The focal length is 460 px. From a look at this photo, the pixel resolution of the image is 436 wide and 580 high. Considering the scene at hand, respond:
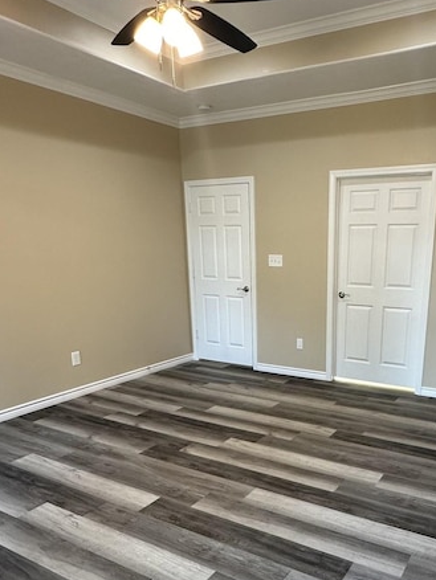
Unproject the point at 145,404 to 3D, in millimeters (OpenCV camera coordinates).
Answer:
(-653, 1096, 4275)

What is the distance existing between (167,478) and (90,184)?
296cm

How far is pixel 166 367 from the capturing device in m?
5.46

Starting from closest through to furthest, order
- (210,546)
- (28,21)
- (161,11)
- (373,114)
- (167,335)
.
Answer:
(210,546), (161,11), (28,21), (373,114), (167,335)

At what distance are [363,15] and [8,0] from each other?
233cm

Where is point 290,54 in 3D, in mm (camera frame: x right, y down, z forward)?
(617, -1779, 3954)

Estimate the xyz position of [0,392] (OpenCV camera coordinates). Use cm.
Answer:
(-177, 91, 406)

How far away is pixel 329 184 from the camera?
4.56 meters

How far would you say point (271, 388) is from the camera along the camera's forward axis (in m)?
4.57

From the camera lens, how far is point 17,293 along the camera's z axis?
4201mm

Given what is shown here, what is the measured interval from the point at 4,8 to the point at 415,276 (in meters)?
3.53

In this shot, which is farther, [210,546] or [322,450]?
[322,450]

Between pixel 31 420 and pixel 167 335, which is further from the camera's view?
pixel 167 335

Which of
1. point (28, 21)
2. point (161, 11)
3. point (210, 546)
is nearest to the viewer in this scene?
point (210, 546)

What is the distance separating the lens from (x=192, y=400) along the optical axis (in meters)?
4.33

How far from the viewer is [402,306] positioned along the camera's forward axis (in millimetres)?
4218

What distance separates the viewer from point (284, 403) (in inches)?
162

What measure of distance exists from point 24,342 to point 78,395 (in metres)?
0.72

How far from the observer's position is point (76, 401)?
446 cm

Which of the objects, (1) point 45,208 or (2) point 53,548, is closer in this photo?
(2) point 53,548

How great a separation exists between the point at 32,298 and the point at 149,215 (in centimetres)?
159

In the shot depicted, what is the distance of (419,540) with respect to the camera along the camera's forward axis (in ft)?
6.50

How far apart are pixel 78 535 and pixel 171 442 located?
44.8 inches
